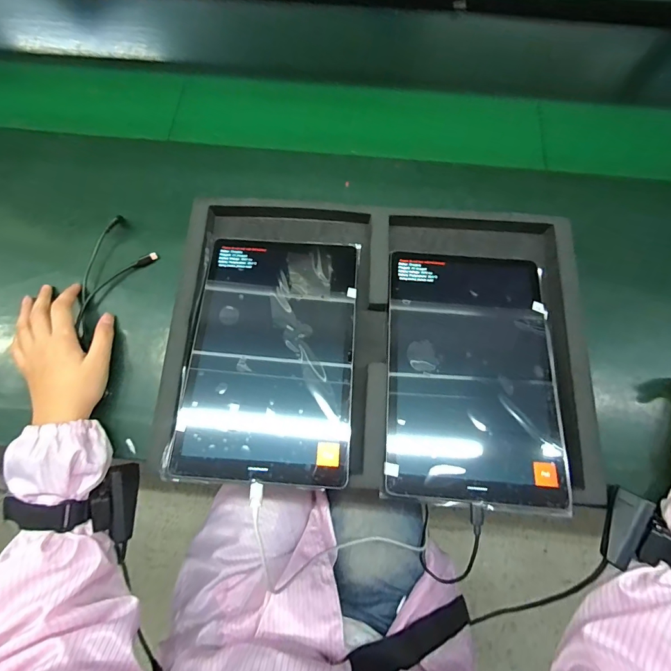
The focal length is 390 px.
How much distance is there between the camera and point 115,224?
45.8 centimetres

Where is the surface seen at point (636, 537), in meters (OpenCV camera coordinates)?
(0.277, 0.183, 0.385)

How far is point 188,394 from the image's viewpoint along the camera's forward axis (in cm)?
39.6

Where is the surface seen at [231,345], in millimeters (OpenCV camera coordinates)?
(-110, 8, 414)

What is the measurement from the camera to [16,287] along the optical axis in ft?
1.475

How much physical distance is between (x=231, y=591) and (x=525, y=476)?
0.377 meters

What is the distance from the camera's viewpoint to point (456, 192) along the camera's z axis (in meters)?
0.495

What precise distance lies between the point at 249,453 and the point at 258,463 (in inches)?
0.50

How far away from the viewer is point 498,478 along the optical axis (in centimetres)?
37.7

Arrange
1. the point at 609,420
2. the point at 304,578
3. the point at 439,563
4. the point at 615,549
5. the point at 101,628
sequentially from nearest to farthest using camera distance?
the point at 101,628
the point at 615,549
the point at 609,420
the point at 304,578
the point at 439,563

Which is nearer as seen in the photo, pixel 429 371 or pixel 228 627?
pixel 429 371

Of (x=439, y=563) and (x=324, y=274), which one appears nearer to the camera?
(x=324, y=274)

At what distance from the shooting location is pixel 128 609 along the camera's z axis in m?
0.391

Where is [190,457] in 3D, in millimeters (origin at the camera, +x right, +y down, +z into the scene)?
(-137, 113, 377)

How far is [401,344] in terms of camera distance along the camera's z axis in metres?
0.415

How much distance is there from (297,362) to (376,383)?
84 mm

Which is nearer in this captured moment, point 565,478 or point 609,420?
point 565,478

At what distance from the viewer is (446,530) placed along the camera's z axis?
3.560 feet

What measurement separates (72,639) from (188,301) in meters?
0.303

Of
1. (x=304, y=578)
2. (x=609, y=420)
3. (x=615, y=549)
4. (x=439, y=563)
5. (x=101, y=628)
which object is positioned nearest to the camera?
(x=101, y=628)

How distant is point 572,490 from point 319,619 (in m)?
0.294

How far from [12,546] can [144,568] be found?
0.766 metres

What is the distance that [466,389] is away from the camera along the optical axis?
402mm
